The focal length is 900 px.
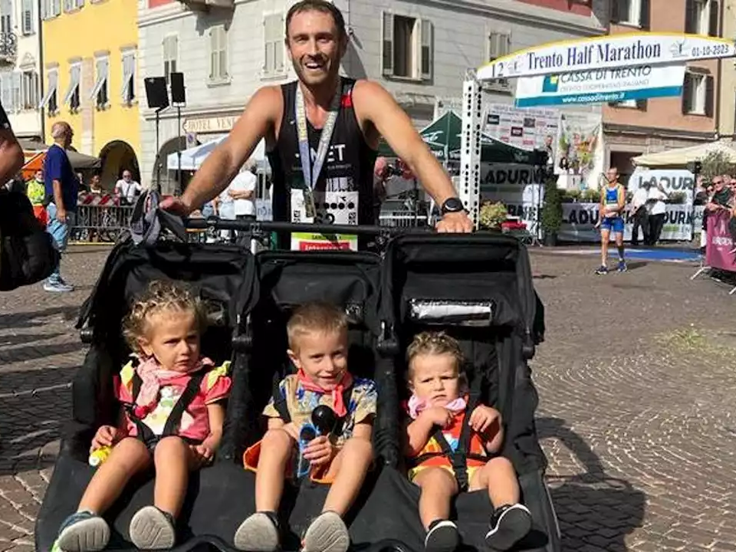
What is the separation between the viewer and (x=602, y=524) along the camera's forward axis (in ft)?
13.4

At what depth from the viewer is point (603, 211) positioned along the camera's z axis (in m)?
16.5

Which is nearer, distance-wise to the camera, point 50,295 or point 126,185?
point 50,295

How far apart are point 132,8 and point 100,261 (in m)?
19.0

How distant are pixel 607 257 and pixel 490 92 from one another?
12660mm

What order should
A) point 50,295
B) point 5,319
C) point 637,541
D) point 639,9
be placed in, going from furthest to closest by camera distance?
point 639,9 > point 50,295 > point 5,319 > point 637,541

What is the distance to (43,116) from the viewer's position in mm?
38582

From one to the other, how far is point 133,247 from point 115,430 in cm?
72

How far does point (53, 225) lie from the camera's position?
11.7 meters

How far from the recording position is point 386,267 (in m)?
3.31

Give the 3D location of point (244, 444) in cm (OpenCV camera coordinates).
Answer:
(-43, 59, 318)

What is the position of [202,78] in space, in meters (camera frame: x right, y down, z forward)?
(-5.51, -6.59, 30.33)

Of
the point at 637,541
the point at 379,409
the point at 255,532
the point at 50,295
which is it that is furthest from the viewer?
the point at 50,295

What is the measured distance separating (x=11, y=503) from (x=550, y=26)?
31.1m

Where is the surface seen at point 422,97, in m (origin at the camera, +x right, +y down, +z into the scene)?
(1.69, -5.58, 28.28)

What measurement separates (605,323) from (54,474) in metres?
8.23

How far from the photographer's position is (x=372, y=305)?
3532 millimetres

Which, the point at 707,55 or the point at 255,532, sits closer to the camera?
the point at 255,532

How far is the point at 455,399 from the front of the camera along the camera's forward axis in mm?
3359

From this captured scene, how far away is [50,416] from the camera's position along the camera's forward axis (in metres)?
5.78

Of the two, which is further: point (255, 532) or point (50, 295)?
point (50, 295)

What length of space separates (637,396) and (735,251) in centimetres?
773

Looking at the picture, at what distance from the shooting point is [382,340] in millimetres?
3300
